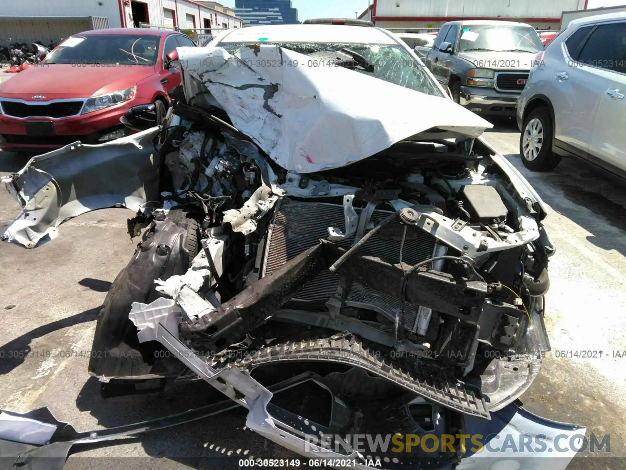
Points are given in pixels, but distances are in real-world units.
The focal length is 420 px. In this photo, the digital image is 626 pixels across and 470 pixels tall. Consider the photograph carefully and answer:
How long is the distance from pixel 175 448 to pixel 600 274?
3.68m

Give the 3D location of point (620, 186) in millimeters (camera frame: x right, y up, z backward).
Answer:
(4183, 658, -5707)

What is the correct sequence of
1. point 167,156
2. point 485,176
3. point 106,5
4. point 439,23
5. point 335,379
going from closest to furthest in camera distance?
point 335,379 → point 485,176 → point 167,156 → point 106,5 → point 439,23

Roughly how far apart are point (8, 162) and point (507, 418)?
6.98m

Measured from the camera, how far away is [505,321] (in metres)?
1.93

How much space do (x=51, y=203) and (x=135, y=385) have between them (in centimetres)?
132

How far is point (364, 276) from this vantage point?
6.37 ft

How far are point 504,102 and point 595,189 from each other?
124 inches

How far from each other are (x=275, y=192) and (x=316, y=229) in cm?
33

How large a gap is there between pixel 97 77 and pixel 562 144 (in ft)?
20.8

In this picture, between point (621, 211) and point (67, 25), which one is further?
point (67, 25)

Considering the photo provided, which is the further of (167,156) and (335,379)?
(167,156)

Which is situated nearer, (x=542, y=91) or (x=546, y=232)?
(x=546, y=232)

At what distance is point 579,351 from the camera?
2875 millimetres

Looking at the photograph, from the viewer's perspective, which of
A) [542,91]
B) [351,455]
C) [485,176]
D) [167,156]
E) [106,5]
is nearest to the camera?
[351,455]

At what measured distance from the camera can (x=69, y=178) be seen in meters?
2.88

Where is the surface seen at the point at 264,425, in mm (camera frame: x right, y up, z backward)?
(-202, -799, -1761)

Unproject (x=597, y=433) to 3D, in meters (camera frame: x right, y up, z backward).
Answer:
(1.55, -1.08, -2.29)

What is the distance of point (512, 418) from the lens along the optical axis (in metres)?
2.15

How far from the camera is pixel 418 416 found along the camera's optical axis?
2145mm

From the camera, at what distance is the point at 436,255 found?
203 cm

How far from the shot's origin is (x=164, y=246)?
2256 millimetres

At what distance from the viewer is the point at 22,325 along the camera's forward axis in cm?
291
